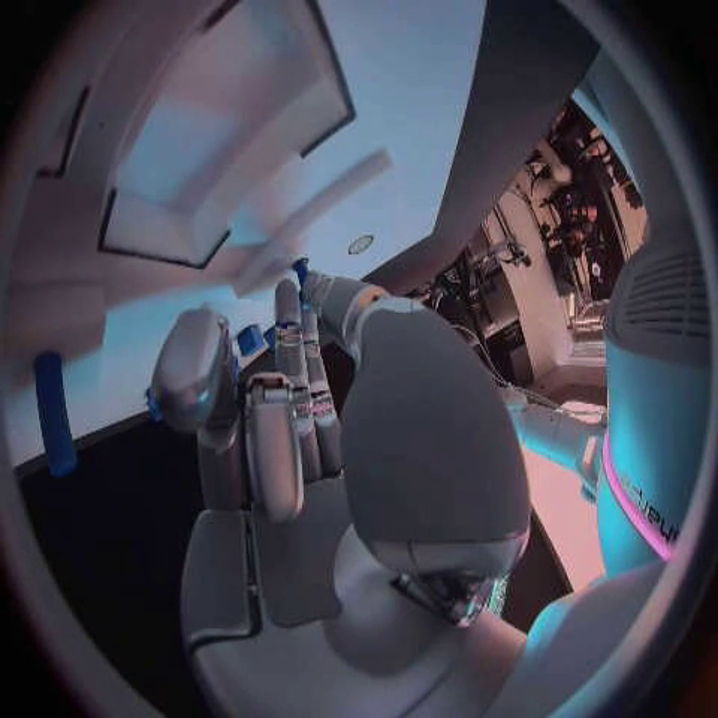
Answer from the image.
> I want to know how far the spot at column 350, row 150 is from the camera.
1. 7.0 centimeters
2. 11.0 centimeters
1
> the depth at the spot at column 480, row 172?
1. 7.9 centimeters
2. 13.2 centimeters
2
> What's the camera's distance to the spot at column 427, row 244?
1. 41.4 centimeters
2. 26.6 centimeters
2
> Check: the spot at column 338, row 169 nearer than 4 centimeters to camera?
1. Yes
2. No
2
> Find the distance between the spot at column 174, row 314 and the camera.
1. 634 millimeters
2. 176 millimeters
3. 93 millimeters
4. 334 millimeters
3
